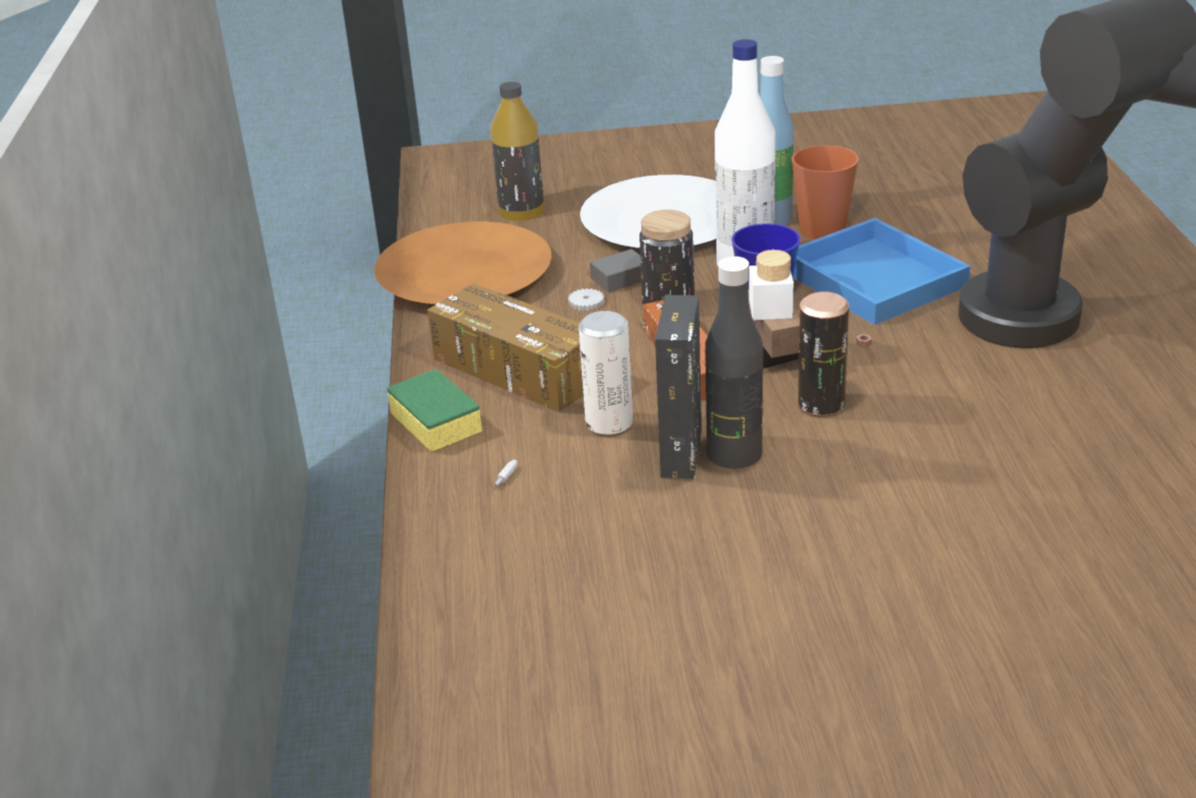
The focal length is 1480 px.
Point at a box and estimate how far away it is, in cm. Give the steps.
Location: (509, 345)
Edge pixels: (492, 384), (526, 303)
Size in pixels = √((526 - 492)² + (384 - 303)²) = 88 px
Physical size ≈ 10.5 cm
Depth = focal length · physical size / size in pixels = 1480 · 10.5 / 88 = 176.6 cm
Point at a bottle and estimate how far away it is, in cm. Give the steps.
Location: (744, 154)
Edge pixels: (745, 39), (745, 226)
Size in pixels = 226 - 39 = 187 px
Physical size ≈ 23.8 cm
Depth = focal length · physical size / size in pixels = 1480 · 23.8 / 187 = 188.4 cm
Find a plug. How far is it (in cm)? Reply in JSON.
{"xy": [506, 473], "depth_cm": 157.9}
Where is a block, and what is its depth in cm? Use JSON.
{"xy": [770, 297], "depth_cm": 170.0}
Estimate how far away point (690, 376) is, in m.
1.50
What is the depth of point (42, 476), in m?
1.24
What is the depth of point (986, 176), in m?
1.69
